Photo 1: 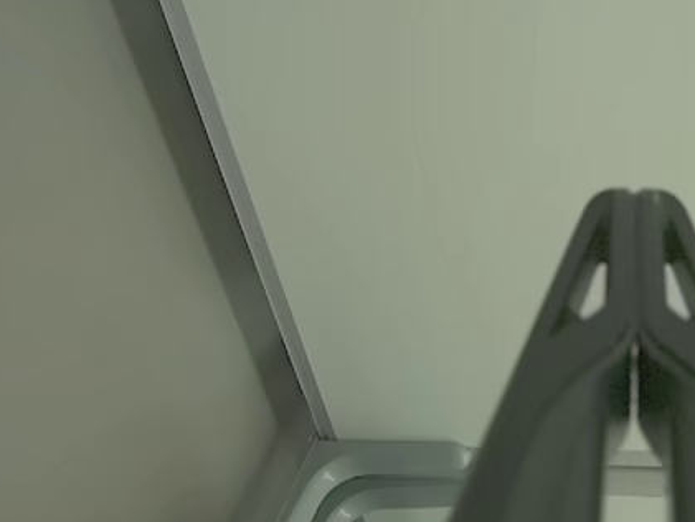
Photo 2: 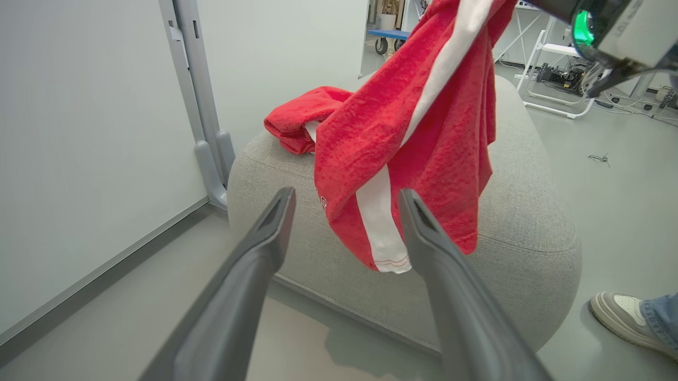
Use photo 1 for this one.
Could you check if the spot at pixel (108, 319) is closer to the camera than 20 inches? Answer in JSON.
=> {"estimate": false}
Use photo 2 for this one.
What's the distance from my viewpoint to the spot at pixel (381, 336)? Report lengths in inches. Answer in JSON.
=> {"estimate_in": 18.6}
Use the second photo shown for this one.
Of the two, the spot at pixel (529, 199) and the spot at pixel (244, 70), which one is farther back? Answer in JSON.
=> {"estimate": "spot at pixel (244, 70)"}
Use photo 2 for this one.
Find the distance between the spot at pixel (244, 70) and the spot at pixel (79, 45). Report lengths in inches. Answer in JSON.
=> {"estimate_in": 13.6}
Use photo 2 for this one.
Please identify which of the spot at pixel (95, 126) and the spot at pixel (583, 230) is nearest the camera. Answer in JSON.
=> {"estimate": "spot at pixel (95, 126)"}
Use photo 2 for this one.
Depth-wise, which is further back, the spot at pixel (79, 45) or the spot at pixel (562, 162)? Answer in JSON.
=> {"estimate": "spot at pixel (562, 162)"}
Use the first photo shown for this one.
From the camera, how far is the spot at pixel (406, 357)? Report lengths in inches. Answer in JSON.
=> {"estimate_in": 33.2}
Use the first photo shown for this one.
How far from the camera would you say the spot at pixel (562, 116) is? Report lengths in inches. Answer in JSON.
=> {"estimate_in": 24.3}
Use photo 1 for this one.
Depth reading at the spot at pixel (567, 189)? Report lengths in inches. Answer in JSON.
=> {"estimate_in": 25.9}
